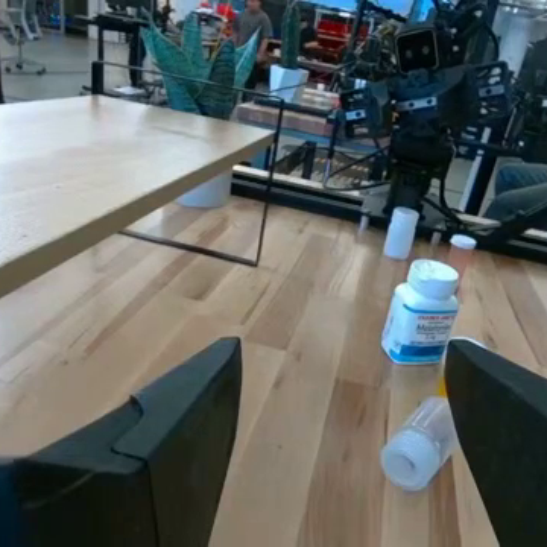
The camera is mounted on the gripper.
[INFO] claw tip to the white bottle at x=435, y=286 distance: 4.3 inches.
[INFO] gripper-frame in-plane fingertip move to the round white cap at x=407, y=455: 1.9 inches right, 5.6 inches down.
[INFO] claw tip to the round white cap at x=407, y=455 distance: 8.1 inches.
